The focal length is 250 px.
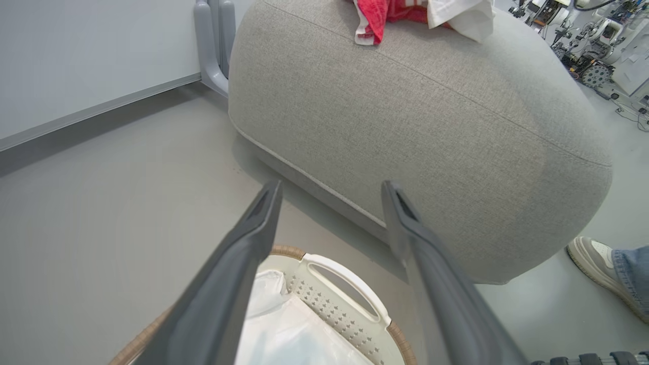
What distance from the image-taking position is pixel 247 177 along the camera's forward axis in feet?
1.75

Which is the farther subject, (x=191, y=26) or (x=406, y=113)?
(x=191, y=26)

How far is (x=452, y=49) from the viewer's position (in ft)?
0.99

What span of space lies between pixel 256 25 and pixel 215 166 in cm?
30.4

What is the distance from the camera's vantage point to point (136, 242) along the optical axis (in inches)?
15.38

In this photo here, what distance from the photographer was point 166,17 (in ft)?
1.60

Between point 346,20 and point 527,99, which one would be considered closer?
point 527,99

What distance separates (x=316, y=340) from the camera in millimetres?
308

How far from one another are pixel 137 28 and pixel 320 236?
53.3 centimetres

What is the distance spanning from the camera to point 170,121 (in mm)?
587

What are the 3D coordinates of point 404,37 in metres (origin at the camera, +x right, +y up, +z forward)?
(0.099, 0.169, 0.303)

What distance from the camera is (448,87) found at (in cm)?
27.7

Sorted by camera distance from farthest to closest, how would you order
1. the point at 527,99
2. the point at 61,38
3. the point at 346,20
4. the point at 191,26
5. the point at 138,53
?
the point at 191,26
the point at 138,53
the point at 61,38
the point at 346,20
the point at 527,99

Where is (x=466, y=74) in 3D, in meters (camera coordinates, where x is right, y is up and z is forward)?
(0.163, 0.114, 0.281)

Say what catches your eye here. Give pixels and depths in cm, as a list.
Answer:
- floor (101,202): 41.7 cm

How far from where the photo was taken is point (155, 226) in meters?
0.41

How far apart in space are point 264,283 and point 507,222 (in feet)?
0.99

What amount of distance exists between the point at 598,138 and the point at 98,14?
29.28 inches
